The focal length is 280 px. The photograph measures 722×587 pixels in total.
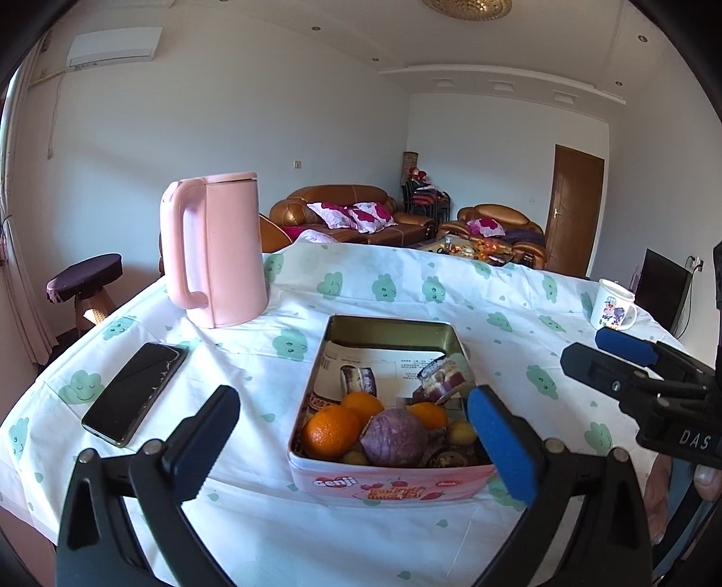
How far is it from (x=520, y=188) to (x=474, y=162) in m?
0.87

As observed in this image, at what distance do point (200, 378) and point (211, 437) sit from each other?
8.96 inches

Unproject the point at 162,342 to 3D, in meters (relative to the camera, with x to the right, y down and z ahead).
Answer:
(-0.267, 0.046, 0.318)

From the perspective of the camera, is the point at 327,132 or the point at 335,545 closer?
the point at 335,545

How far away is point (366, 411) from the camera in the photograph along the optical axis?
0.21 meters

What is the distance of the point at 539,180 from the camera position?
3231 millimetres

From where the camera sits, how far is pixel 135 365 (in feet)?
0.83

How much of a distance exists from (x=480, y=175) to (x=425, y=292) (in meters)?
4.33

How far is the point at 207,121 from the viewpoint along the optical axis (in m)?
1.74

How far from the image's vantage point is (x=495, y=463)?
0.07 metres

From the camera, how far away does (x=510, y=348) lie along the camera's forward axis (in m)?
0.35

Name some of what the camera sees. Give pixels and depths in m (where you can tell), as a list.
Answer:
- kettle (216, 249): 0.326 m
- tin (312, 388)
- purple fruit (394, 437): 0.173 m

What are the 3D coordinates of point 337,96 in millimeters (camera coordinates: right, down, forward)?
(-200, -2680, 2732)

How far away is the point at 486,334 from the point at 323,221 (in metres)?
2.38

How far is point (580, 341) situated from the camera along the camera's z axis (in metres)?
0.37

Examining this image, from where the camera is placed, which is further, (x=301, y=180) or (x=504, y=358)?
(x=301, y=180)

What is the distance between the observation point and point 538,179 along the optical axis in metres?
3.23

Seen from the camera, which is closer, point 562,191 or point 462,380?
point 462,380
